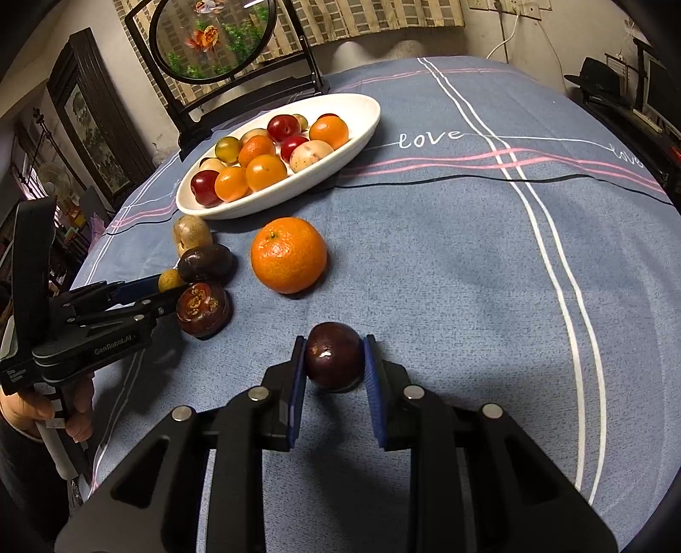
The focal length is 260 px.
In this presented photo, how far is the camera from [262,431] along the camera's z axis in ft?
0.208

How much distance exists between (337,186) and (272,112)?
241 millimetres

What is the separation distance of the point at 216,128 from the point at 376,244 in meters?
0.599

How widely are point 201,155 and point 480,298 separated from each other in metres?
0.514

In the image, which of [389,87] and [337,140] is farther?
[389,87]

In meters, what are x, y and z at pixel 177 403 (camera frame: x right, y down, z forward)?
(-0.106, 0.084, 0.136)

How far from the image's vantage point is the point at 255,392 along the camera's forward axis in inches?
2.99

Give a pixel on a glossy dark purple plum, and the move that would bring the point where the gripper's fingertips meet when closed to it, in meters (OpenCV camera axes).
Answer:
(334, 356), offset (-0.002, -0.005, -0.027)

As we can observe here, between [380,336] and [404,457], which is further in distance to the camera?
[380,336]

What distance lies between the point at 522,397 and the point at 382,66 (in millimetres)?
642

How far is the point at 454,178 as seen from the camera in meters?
0.173

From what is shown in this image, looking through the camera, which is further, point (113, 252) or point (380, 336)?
point (113, 252)

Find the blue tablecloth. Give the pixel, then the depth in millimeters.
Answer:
(447,264), 139 millimeters

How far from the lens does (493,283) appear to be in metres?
0.123

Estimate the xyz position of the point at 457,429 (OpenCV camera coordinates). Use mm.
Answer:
(35, 45, 62)

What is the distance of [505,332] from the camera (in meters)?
0.107

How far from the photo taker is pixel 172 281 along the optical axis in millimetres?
187

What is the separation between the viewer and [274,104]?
0.491 metres

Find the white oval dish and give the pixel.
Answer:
[362,123]

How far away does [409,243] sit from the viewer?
154mm
